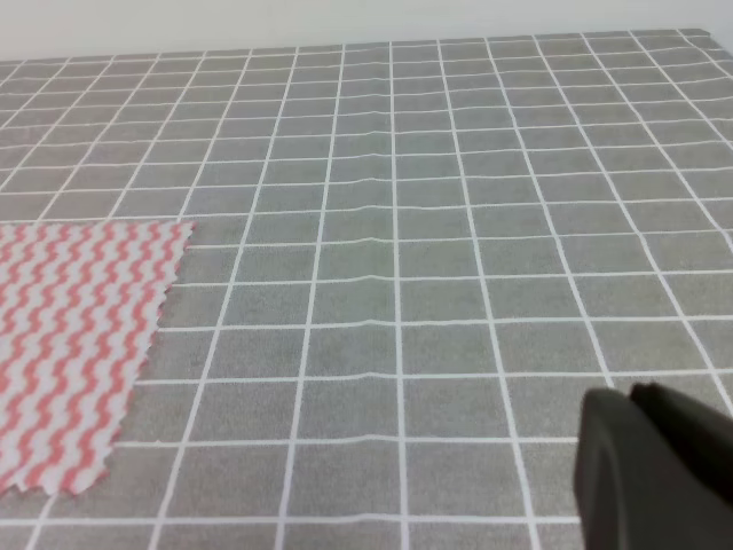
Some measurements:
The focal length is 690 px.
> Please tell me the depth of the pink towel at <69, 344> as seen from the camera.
Its depth is about 35.1 centimeters.
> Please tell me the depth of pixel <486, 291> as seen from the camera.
Its depth is about 36.5 centimeters.
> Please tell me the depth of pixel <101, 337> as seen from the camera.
Its depth is about 35.3 centimeters.
